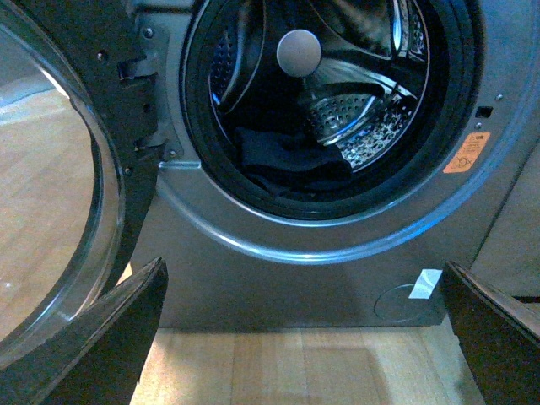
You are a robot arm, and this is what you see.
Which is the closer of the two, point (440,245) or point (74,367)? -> point (74,367)
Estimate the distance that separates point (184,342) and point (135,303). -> 62.1 cm
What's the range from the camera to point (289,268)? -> 59.2 cm
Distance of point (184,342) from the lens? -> 63.9 cm
